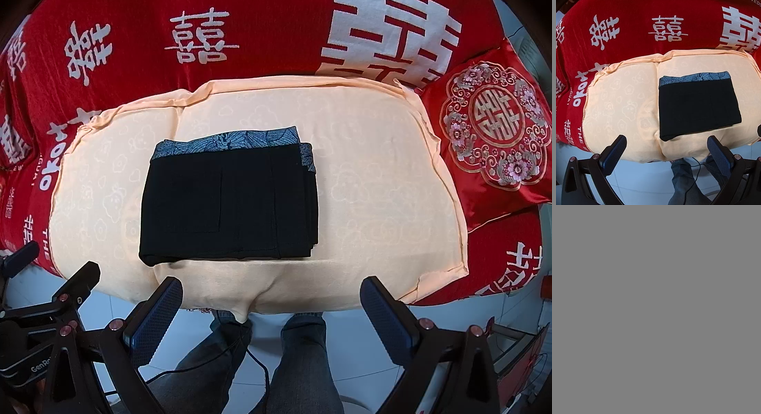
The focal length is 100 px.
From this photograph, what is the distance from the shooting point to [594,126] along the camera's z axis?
16.23 inches

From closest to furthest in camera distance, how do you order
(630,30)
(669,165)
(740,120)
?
1. (740,120)
2. (630,30)
3. (669,165)

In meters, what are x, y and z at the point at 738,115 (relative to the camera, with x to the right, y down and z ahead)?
(0.260, 0.040, 0.237)

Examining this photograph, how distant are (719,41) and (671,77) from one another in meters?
0.367

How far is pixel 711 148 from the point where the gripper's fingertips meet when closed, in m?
0.064

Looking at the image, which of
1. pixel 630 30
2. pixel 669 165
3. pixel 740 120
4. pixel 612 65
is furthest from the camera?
pixel 669 165

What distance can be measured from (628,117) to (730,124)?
0.385 meters

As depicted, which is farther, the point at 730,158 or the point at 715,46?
the point at 715,46

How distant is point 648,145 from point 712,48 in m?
0.584

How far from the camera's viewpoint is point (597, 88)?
0.492 meters

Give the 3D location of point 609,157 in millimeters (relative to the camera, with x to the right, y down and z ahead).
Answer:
(-48, 51, 74)

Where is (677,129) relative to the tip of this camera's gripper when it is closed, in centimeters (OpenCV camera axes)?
(4.8, 4.1, 15.3)

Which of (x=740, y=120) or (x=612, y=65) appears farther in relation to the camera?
(x=612, y=65)

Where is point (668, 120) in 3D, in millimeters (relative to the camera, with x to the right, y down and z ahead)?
(30, 55, 295)

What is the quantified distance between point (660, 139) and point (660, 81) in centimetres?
21.9

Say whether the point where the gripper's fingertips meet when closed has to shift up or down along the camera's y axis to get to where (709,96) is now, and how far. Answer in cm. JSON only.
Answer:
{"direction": "up", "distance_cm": 6.1}

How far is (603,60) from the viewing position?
483 mm

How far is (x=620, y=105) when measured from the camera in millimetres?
418

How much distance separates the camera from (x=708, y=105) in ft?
0.901

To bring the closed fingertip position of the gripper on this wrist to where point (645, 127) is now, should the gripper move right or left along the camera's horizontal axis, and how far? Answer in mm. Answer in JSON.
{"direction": "left", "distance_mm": 61}

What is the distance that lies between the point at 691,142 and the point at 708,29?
51.8 cm

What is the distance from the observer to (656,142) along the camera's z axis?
1.183 feet

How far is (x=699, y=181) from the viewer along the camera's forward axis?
2.040 ft

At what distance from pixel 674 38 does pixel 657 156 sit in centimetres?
54.6

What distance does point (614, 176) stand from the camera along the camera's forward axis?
2.617ft

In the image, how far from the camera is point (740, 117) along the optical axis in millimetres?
233

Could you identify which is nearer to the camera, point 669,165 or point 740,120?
point 740,120
